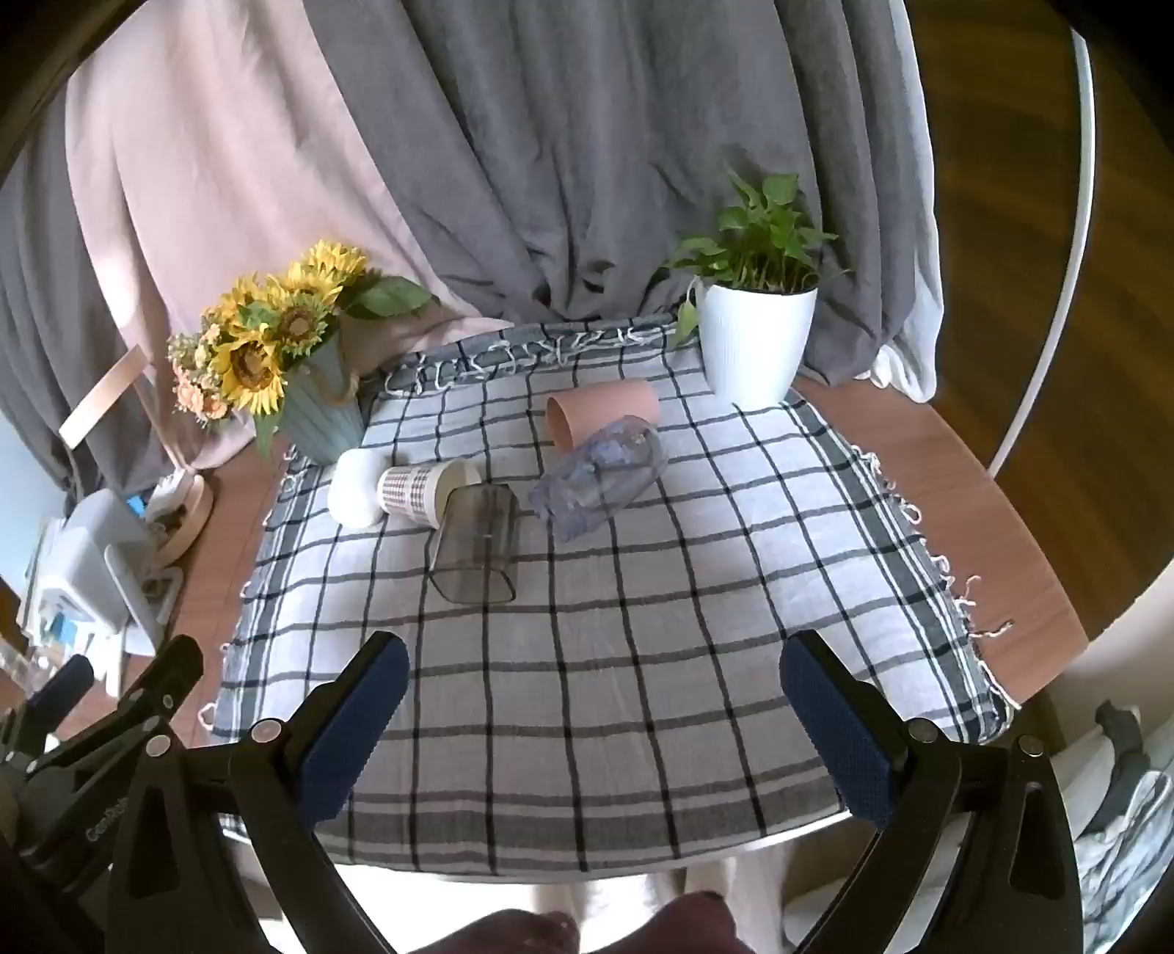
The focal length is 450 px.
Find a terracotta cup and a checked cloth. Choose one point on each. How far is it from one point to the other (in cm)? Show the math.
Terracotta cup: pixel (577, 412), depth ≈ 42.7 cm
Checked cloth: pixel (609, 720), depth ≈ 29.2 cm
Offset across the image ≈ 24.1 cm
Depth offset = 42.7 − 29.2 = 13.5 cm
Total distance = √(offset across the image² + depth offset²) = √(24.1² + 13.5²) = 27.6 cm
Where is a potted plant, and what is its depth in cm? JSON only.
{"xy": [756, 286], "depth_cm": 42.2}
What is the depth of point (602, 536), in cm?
40.4
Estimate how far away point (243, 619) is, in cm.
37.2
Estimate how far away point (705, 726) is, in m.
0.28
